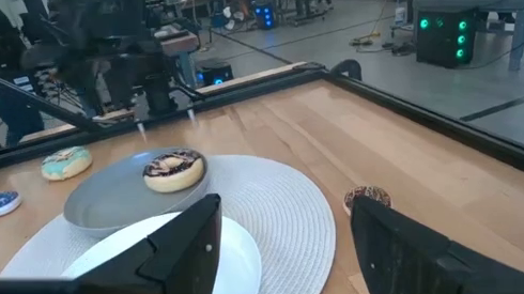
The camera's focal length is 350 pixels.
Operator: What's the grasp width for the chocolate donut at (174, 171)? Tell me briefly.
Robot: 79 mm or so.
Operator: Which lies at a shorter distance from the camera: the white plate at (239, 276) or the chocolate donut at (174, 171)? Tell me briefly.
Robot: The white plate, it seems.
